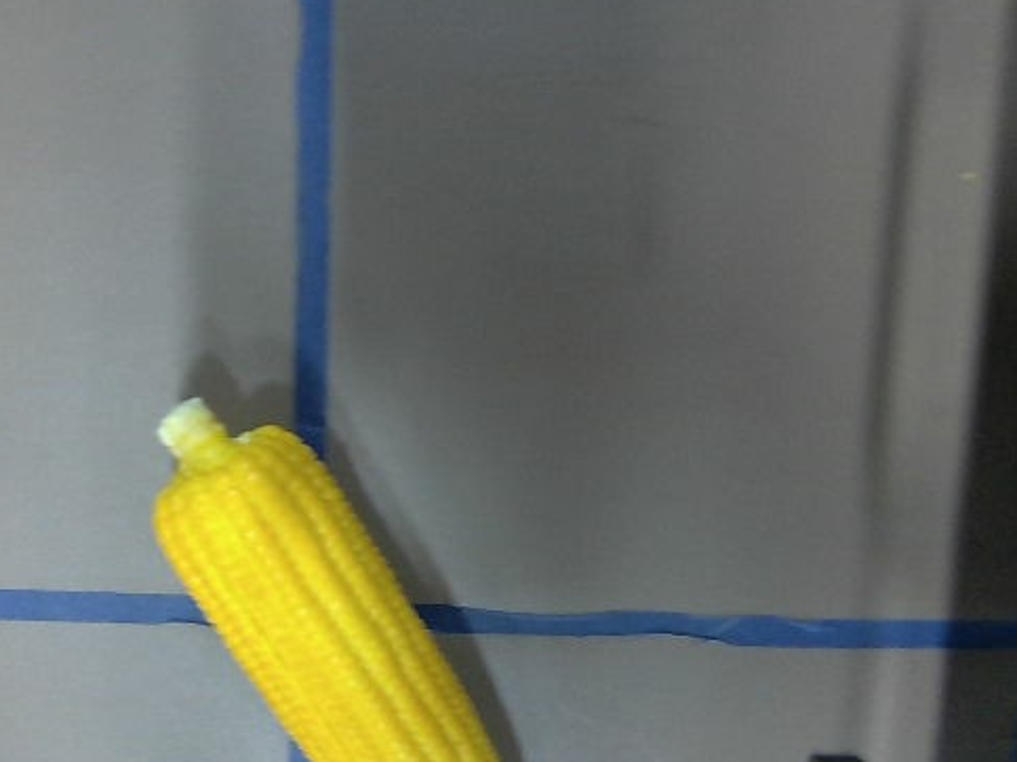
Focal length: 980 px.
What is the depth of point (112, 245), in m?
0.284
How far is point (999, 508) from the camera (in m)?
0.316
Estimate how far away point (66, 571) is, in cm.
30.0
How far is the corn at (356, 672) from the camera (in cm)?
27.1
